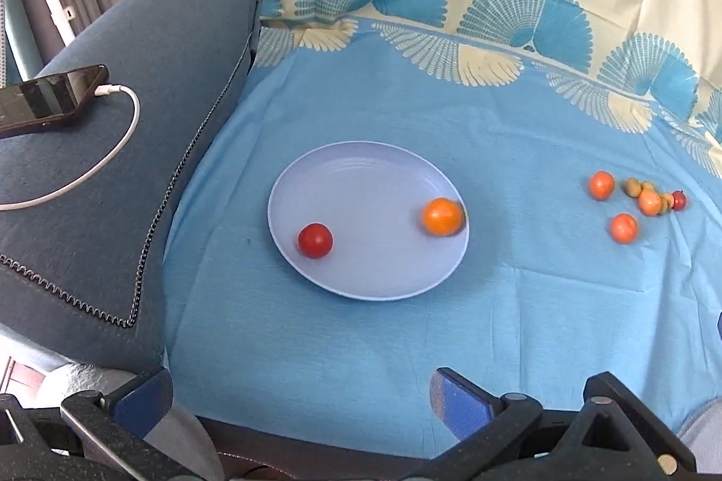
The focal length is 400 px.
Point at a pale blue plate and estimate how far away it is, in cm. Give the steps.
Pixel: (368, 282)
Edge pixels: (267, 221), (466, 221)
Span in the image = 466 - 267 = 199 px
Physical span ≈ 19.2 cm
Distance from the camera = focal length × physical span / span in the image = 400 × 19.2 / 199 = 38.6 cm
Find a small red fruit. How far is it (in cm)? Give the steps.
Pixel: (315, 240)
Edge pixels: (298, 249), (331, 233)
Span in the image = √((331 - 298)² + (249 - 233)²) = 37 px
Physical span ≈ 3.3 cm
Distance from the camera = focal length × physical span / span in the image = 400 × 3.3 / 37 = 35.7 cm
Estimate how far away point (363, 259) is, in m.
0.366
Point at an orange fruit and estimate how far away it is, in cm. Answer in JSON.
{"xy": [443, 216], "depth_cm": 35.6}
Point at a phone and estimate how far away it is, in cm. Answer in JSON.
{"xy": [34, 103], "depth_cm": 26.1}
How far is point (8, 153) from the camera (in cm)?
24.4
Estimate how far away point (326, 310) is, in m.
0.346
